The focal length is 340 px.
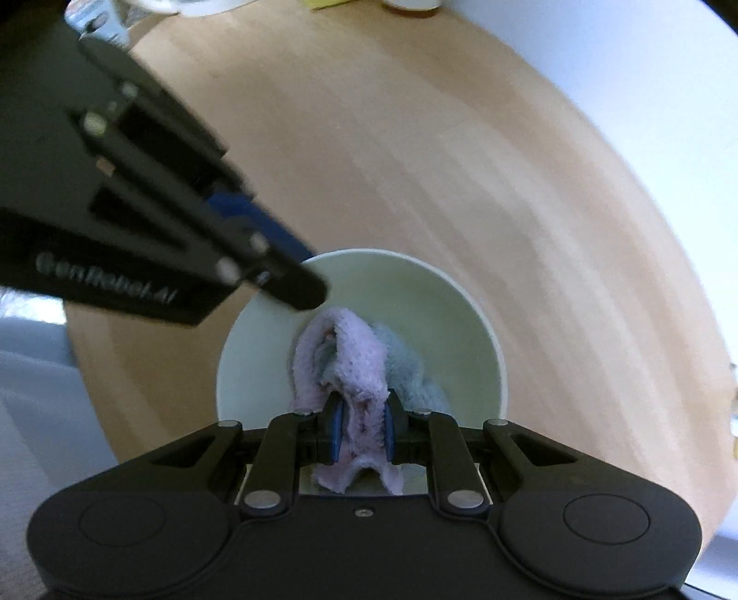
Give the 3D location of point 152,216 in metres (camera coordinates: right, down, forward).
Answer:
(-0.065, -0.031, 0.083)

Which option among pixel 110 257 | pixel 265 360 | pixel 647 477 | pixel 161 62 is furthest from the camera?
pixel 161 62

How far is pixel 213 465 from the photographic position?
2.53 inches

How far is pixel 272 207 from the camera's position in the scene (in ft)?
0.789

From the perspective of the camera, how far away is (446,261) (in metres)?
0.238

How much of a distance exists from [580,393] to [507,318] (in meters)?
0.087

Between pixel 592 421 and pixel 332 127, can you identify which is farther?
pixel 332 127

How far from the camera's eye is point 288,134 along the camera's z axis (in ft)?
0.828

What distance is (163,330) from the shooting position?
0.733 feet

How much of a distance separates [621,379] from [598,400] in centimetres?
3.2

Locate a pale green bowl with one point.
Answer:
[438,314]

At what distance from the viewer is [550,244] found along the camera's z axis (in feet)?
0.797

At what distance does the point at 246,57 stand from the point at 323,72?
0.324ft

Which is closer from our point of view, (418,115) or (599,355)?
(599,355)

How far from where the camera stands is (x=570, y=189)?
9.97 inches

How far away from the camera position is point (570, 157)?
259 mm

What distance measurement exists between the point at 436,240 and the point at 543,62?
0.792 feet

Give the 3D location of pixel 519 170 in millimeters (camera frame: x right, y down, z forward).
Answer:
(126, -128, 253)
